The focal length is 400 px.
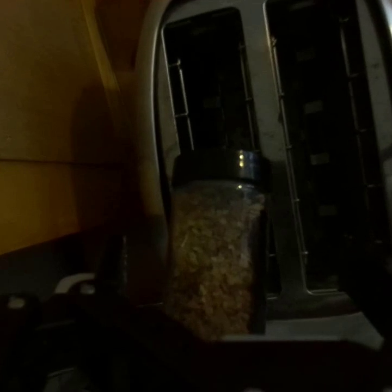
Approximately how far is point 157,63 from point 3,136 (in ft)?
0.28

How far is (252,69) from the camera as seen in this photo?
0.20 meters

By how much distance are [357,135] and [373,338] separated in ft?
0.30

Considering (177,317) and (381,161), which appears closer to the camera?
(177,317)

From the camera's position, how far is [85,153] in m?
0.28

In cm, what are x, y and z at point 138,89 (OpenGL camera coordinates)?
(-3.0, 5.4, -20.1)

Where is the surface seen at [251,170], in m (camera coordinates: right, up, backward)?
(0.023, 0.011, -0.171)

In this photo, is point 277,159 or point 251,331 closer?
point 251,331

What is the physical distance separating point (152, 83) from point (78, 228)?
106 millimetres

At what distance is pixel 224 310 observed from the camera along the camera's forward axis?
0.16 meters

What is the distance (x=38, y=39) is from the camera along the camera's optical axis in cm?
25.3

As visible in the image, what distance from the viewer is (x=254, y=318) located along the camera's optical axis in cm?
16.1

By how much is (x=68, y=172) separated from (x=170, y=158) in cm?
8.6

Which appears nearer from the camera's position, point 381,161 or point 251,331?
point 251,331

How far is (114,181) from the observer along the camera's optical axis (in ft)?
1.05

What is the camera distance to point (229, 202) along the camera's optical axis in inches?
6.66

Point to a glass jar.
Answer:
(216, 245)

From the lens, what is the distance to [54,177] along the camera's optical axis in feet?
0.77
